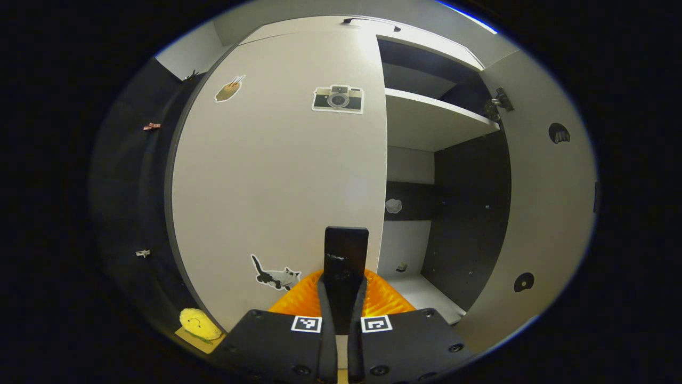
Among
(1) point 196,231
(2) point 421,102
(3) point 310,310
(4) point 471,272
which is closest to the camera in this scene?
(3) point 310,310

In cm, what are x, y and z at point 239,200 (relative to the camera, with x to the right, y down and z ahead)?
(-9.3, 0.8, 13.8)

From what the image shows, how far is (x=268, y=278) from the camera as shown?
13.8cm

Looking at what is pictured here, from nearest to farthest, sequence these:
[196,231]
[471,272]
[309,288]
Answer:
[309,288] < [196,231] < [471,272]

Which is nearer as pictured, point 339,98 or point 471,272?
point 339,98

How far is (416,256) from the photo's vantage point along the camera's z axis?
447 mm

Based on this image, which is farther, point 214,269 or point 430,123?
point 430,123

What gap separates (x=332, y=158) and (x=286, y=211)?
6.5 centimetres

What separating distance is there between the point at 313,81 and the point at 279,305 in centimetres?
22.1

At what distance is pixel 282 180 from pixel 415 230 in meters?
0.418

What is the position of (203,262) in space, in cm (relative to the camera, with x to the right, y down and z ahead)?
(-16.0, 9.2, 13.5)

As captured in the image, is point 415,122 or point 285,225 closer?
point 285,225

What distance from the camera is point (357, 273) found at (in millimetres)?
111

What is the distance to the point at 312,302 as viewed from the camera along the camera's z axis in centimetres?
8.6

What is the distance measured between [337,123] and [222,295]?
259mm

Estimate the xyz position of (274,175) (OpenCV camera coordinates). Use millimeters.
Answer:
(-57, -18, 139)

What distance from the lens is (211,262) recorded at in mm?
136

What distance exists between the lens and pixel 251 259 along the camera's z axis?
0.138 m

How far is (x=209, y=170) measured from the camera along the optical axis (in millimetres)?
136

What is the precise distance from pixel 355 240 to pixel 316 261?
0.175 feet

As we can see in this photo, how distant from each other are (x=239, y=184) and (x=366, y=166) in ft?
0.383

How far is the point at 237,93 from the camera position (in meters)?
0.137

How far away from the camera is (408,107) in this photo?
0.698 ft
